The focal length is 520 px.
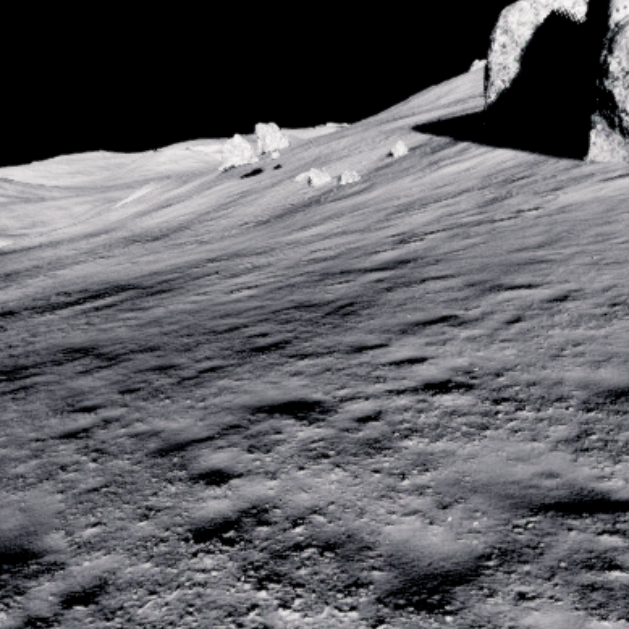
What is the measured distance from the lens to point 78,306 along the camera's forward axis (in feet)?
72.6

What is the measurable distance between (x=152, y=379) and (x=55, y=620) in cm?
620

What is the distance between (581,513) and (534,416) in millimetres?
1900

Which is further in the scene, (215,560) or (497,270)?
(497,270)

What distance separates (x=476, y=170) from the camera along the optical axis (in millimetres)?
28514

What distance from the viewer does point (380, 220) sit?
79.1 ft

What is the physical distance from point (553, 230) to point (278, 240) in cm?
1454

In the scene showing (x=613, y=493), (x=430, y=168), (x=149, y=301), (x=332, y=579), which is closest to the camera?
(x=332, y=579)

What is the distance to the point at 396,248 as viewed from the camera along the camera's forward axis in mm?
18078

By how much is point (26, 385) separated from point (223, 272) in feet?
38.0

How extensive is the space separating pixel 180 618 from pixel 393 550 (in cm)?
196

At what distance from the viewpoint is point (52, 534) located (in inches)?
209

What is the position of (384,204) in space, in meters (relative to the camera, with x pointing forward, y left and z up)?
(28.06, -3.51, 5.58)

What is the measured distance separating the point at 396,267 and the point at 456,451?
9880 mm

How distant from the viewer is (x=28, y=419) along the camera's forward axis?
895 centimetres

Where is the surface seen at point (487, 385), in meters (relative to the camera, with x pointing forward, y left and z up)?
(7.53, -2.45, -1.05)

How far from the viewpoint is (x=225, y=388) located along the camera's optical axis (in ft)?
29.2

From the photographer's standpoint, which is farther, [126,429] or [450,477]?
[126,429]

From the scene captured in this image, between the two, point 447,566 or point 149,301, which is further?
point 149,301

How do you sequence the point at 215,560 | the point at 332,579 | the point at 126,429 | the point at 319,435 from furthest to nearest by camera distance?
the point at 126,429, the point at 319,435, the point at 215,560, the point at 332,579

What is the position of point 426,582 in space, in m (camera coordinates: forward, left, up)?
(4.14, -0.92, -2.23)

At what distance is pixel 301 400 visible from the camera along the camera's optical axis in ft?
26.0

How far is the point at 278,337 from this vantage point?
37.1ft
